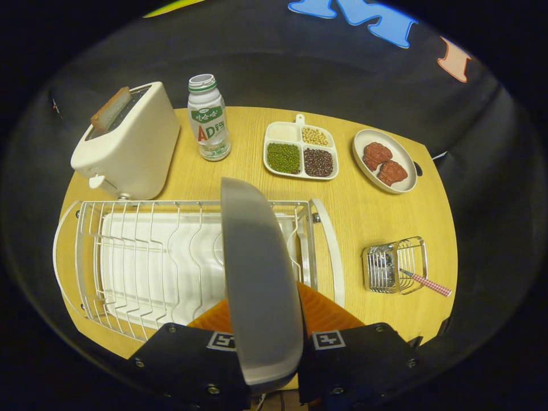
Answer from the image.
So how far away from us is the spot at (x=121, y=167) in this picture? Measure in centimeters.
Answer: approx. 18.2 centimeters
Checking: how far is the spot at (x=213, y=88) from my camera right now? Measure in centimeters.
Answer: approx. 19.5 centimeters
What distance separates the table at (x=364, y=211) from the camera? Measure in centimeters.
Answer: approx. 35.2 centimeters
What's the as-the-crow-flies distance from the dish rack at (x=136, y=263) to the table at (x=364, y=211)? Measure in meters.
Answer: approx. 0.450 meters
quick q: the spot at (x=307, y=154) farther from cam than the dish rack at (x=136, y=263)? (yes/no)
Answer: yes
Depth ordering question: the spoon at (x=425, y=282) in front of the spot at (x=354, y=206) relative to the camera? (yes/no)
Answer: yes
